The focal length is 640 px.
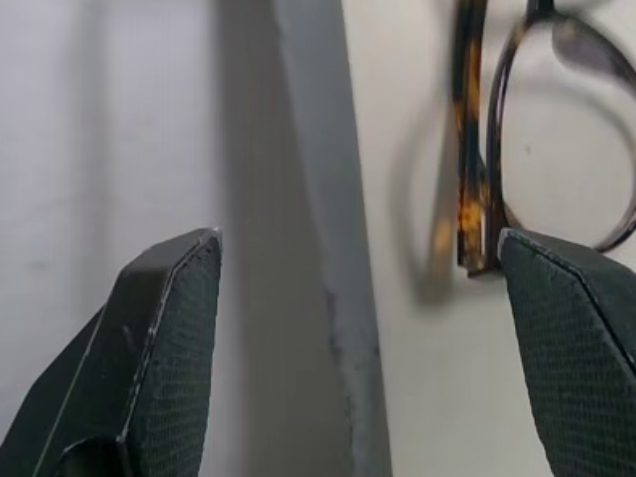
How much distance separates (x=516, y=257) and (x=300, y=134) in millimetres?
45

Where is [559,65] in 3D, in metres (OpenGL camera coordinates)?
(0.058, 0.042, -0.150)

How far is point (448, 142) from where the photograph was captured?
15.0 centimetres

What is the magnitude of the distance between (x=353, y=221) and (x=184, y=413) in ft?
0.158

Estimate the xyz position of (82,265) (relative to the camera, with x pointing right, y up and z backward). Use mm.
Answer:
(-58, -7, -154)

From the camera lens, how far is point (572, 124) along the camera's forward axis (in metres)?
0.147

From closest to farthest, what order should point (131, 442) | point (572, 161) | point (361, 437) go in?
point (131, 442) < point (361, 437) < point (572, 161)

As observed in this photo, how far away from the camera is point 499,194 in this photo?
0.468ft

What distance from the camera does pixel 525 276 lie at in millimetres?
97

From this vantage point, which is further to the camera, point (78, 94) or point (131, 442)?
point (78, 94)

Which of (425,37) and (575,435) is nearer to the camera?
(575,435)

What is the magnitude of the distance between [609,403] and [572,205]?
0.270ft

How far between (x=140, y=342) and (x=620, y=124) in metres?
0.123

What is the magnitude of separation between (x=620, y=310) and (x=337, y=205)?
0.054m

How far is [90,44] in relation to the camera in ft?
0.551

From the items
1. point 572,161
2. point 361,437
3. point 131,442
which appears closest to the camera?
point 131,442

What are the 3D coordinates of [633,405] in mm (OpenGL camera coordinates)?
(32, -17, -65)

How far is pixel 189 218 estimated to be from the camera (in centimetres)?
15.4

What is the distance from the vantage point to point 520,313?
100mm

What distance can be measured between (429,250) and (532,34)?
0.060 m

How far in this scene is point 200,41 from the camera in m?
0.163

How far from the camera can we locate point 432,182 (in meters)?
0.149
